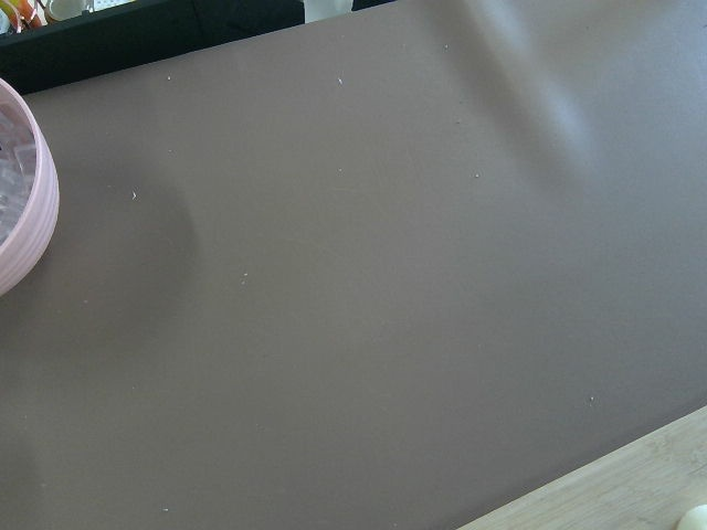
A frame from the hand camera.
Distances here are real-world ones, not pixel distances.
Question: what is distance between point (x=578, y=258) and point (x=657, y=500)
Round it. Spell it out.
Answer: Twenty centimetres.

Question: Tell me the distance from the camera to point (x=220, y=137). Round it. Spell it out.
Answer: Forty-seven centimetres.

Question: Let me know the depth of point (x=295, y=229). Round it. Spell it out.
Answer: Forty-four centimetres.

Question: Range to point (x=268, y=358)? Round it. Spell it out.
Answer: Forty-one centimetres.

